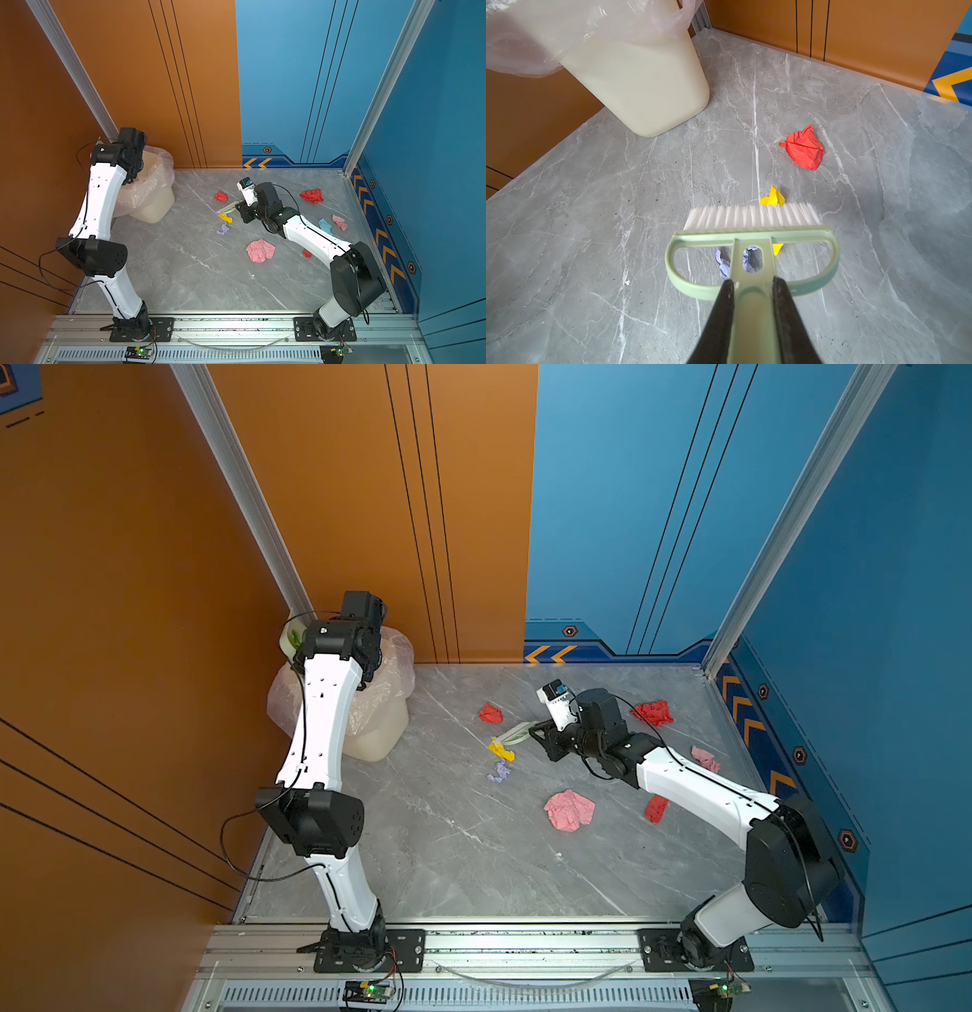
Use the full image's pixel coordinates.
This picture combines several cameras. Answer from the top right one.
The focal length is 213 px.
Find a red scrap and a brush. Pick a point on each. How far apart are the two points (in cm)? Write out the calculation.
Red scrap: pixel (805, 147), depth ≈ 32.8 cm
Brush: pixel (753, 235), depth ≈ 11.7 cm
Offset across the image ≈ 10.3 cm
Depth offset = 32.8 - 11.7 = 21.1 cm
Distance = √(offset across the image² + depth offset²) = √(10.3² + 21.1²) = 23.5 cm
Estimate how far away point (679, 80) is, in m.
0.374
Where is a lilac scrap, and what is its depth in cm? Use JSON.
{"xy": [723, 262], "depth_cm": 27.8}
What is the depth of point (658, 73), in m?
0.346
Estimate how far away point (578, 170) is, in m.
0.437
